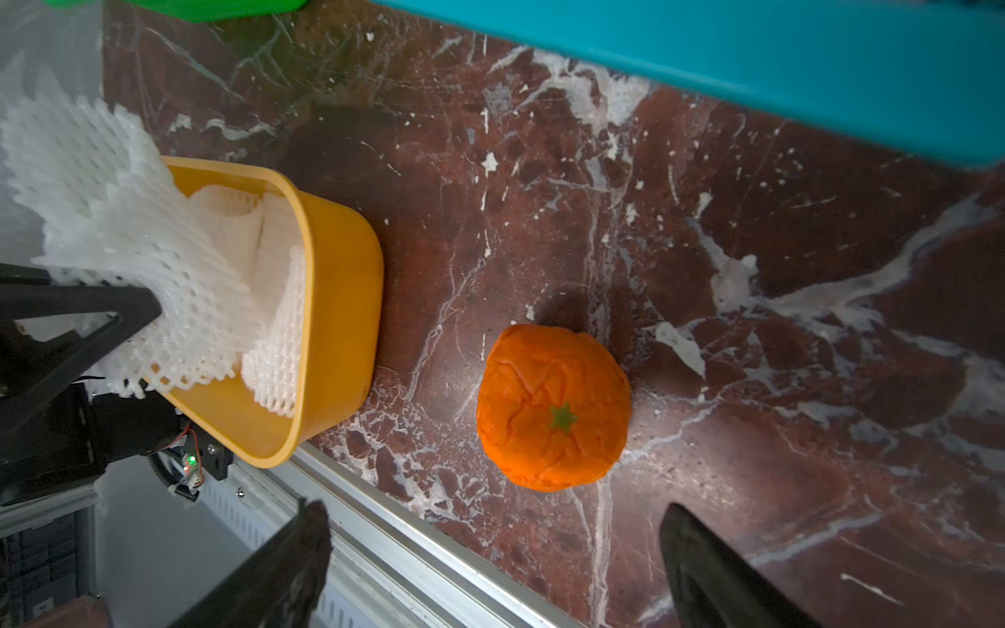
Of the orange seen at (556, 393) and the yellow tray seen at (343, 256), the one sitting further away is the yellow tray.
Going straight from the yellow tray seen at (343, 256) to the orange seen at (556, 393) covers 14 cm.
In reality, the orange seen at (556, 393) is 6 cm wide.
